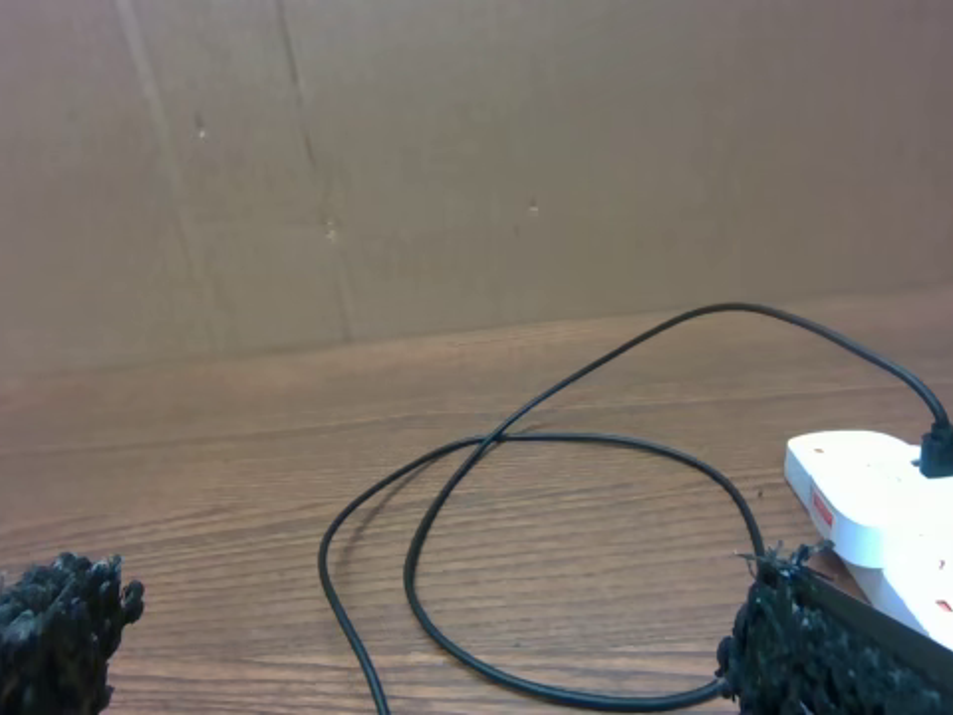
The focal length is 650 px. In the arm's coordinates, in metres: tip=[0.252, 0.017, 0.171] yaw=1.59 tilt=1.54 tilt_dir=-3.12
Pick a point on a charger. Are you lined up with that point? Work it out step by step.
Charger: pixel (942, 453)
Going straight down, the gripper lands: below the picture
Offset right in the picture ≈ 0.199 m
Offset up in the picture ≈ 0.156 m
Picture right, in the arm's axes = (cos(yaw), sin(yaw)) = (cos(1.59), sin(1.59)) = (-0.019, 1.000)
Picture up, in the arm's axes = (-sin(yaw), cos(yaw)) = (-1.000, -0.019)
Move = offset right * picture right + offset up * picture up = 0.199 * (-0.019, 1.000) + 0.156 * (-1.000, -0.019) = (-0.160, 0.196) m
Target = tip + move = (0.252, 0.017) + (-0.160, 0.196) = (0.092, 0.213) m
Length of the move = sqrt((-0.160)^2 + 0.196^2) = 0.253 m
Lined up (within 0.02 m)? 0.253 >= 0.02, so no
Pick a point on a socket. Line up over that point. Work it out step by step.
Socket: pixel (890, 497)
Going straight down, the gripper lands: below the picture
Offset right in the picture ≈ 0.177 m
Offset up in the picture ≈ 0.152 m
Picture right, in the arm's axes = (cos(yaw), sin(yaw)) = (cos(1.59), sin(1.59)) = (-0.019, 1.000)
Picture up, in the arm's axes = (-sin(yaw), cos(yaw)) = (-1.000, -0.019)
Move = offset right * picture right + offset up * picture up = 0.177 * (-0.019, 1.000) + 0.152 * (-1.000, -0.019) = (-0.155, 0.174) m
Target = tip + move = (0.252, 0.017) + (-0.155, 0.174) = (0.097, 0.191) m
Length of the move = sqrt((-0.155)^2 + 0.174^2) = 0.233 m
Lined up to begin with (within 0.02 m)? 0.233 >= 0.02, so no
